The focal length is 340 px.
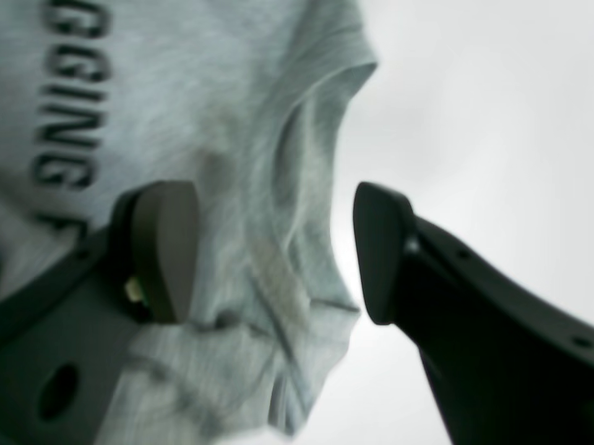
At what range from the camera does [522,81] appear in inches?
10.20

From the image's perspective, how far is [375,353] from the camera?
26.0 cm

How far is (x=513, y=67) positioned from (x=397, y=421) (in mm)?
281

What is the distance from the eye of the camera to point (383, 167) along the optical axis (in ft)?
0.797

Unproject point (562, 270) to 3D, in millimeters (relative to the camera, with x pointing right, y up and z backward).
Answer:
(214, -39, -289)

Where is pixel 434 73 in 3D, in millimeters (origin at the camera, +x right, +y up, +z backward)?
(95, 104, -244)

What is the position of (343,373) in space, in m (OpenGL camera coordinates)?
(0.034, -0.113, -0.255)

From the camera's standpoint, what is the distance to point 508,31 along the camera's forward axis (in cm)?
25.2

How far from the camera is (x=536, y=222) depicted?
278 mm

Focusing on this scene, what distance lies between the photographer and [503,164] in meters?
0.264

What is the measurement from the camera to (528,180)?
0.887 ft

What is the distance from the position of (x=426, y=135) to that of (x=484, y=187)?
0.204 ft

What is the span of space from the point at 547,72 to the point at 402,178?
5.37 inches

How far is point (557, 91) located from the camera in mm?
266

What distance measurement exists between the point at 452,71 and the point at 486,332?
233 mm

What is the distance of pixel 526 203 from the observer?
27.3cm

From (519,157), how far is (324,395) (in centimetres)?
23.0

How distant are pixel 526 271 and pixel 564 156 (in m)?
0.093
